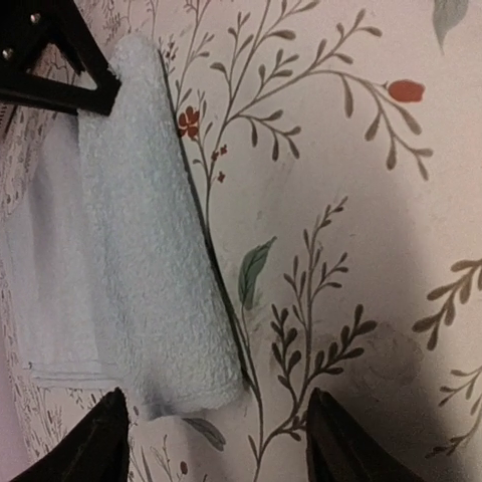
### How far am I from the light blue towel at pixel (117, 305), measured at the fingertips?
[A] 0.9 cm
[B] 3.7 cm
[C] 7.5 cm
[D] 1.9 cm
[C] 7.5 cm

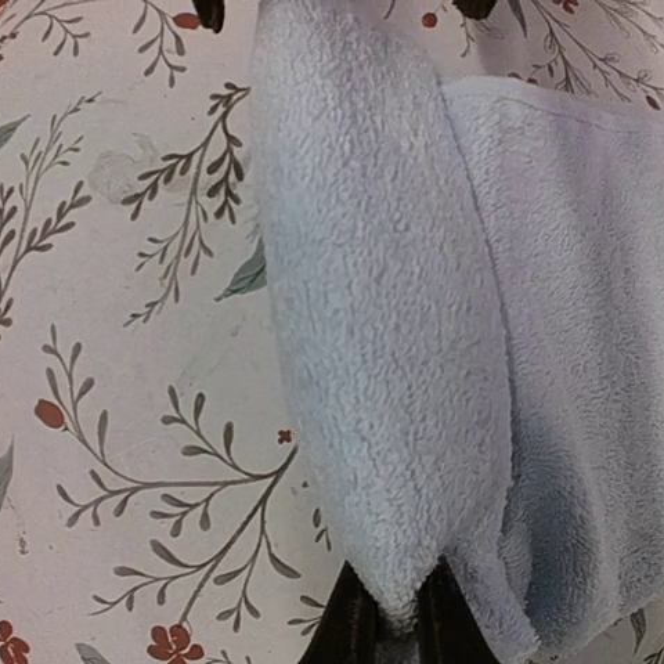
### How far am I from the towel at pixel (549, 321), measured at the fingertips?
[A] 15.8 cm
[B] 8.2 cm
[B] 8.2 cm

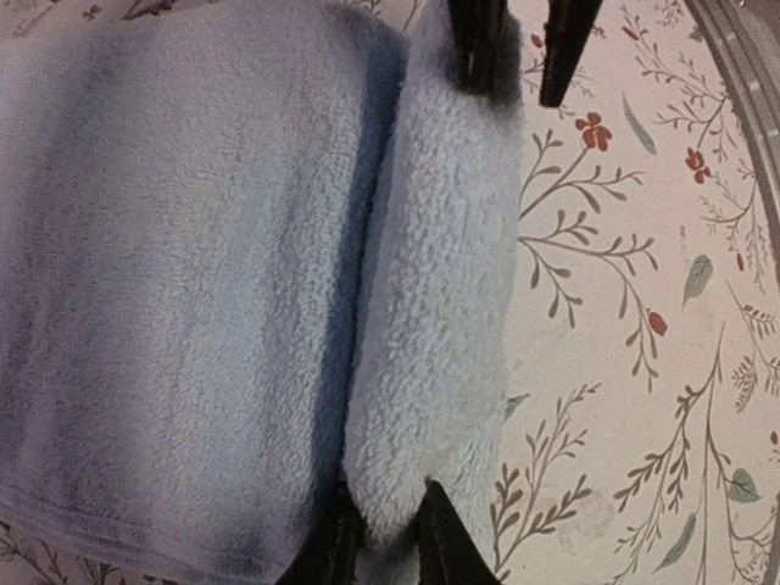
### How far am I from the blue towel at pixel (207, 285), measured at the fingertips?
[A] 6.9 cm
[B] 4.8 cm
[A] 6.9 cm

